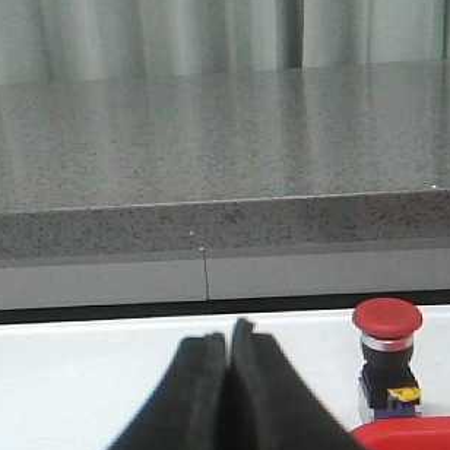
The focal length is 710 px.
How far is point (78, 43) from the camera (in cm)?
109.4
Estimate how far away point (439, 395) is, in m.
0.46
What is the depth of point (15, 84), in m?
1.13
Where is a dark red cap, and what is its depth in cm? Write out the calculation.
Pixel: (386, 317)
Edges: (352, 319), (421, 319)
Size in the image = 421 - 352 = 69 px
True size: about 3.7 cm
Depth = focal length * true size / size in the image = 710 * 3.7 / 69 = 38.1 cm
